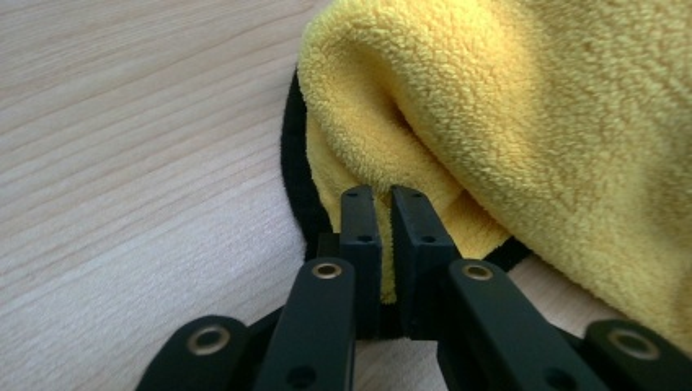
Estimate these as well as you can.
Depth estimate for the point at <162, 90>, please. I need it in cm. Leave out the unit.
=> 13.8
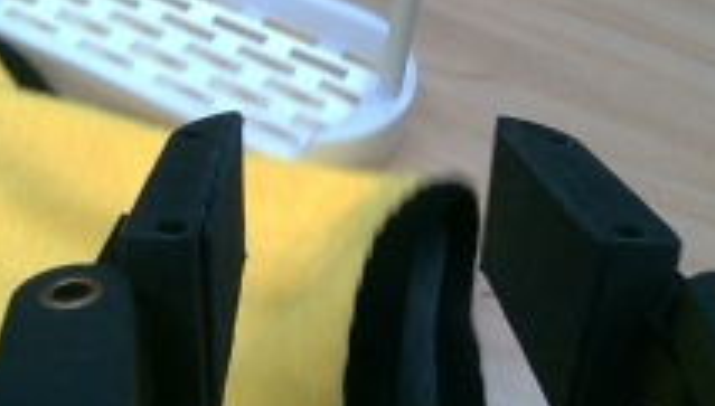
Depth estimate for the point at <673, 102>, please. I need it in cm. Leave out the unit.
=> 27.8
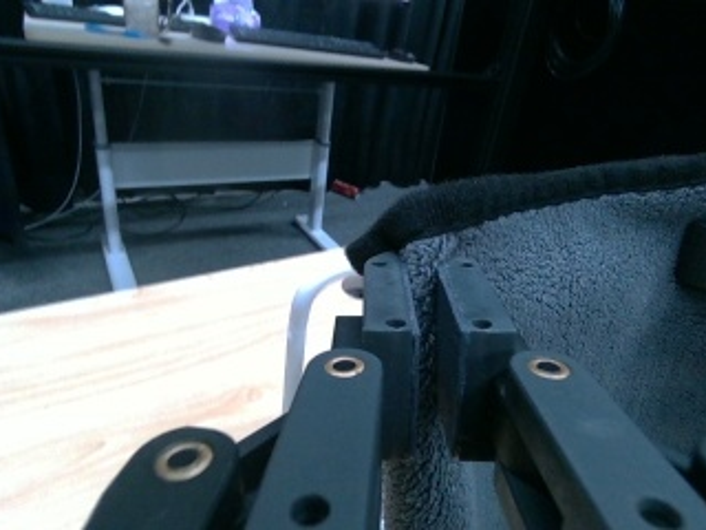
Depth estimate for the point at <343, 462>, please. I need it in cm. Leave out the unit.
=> 5.2
